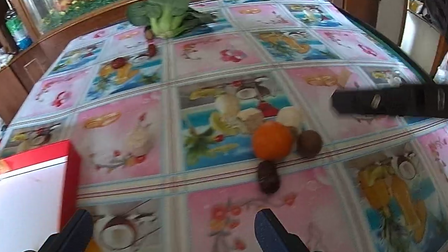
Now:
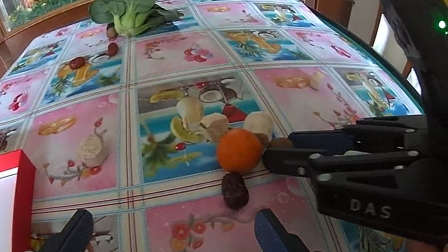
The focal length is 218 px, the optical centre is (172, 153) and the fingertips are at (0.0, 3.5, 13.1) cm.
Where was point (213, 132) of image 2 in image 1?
[249, 125]
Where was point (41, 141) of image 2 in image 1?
[86, 134]
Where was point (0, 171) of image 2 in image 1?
[45, 160]
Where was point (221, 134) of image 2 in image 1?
[256, 127]
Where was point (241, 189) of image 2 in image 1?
[274, 176]
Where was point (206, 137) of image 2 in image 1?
[243, 129]
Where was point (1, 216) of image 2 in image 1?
[47, 201]
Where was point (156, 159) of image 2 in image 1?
[197, 149]
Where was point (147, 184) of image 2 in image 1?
[189, 171]
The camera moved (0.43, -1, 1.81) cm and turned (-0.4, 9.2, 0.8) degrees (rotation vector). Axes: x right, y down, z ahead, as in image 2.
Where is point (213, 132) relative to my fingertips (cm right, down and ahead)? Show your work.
Match in image 1: (249, 125)
Lens distortion: small
With the camera's turn undone = (249, 125) rotated by (0.4, -9.2, -0.8) degrees = (211, 124)
Parallax in y = 124 - 132 = -8 px, too small to triangulate
Depth ≈ 17.9 cm
Right of the camera = (x - centre x) · depth / focal length = (213 - 172) · 17.9 / 218 = 3.4 cm
Down from the camera = (y - centre y) · depth / focal length = (132 - 153) · 17.9 / 218 = -1.7 cm
Offset = (right, down, depth) - fingertips = (3.4, -1.7, 17.9) - (0.0, 3.5, 13.1) = (3.4, -5.2, 4.8) cm
Would the fingertips close on that exact spot? no
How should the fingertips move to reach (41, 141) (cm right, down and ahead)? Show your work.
Match in image 1: (86, 134)
Lens distortion: too large to triangulate
Depth ≈ 21.8 cm
Right of the camera ≈ -15.2 cm
Down from the camera ≈ -1.3 cm
Offset = (right, down, depth) - fingertips = (-15.2, -1.3, 21.8) - (0.0, 3.5, 13.1) = (-15.2, -4.8, 8.7) cm
Would the fingertips close on that exact spot? no
